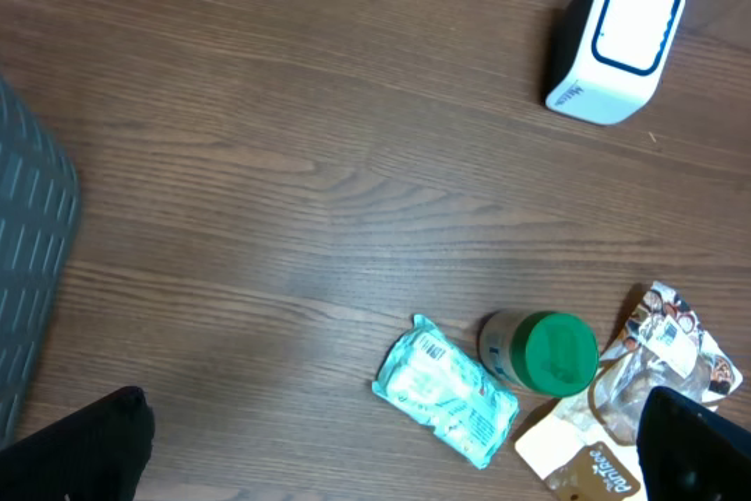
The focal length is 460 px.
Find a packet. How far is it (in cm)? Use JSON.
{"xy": [432, 382], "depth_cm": 39.0}
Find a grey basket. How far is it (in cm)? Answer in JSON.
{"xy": [0, 177], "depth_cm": 24.1}
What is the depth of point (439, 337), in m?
0.399
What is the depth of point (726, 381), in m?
0.464
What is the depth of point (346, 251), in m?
0.410
